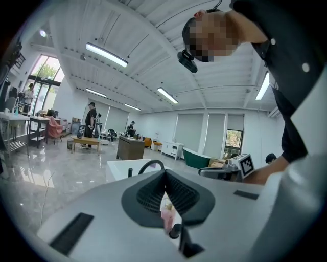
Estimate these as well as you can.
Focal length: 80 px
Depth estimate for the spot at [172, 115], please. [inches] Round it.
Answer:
182 in
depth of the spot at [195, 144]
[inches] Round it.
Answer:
144 in
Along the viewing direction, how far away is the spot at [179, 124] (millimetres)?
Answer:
4330 mm
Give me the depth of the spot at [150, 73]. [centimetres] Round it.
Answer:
211 cm
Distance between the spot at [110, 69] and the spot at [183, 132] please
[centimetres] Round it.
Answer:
421 cm
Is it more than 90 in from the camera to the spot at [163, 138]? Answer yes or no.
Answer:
yes
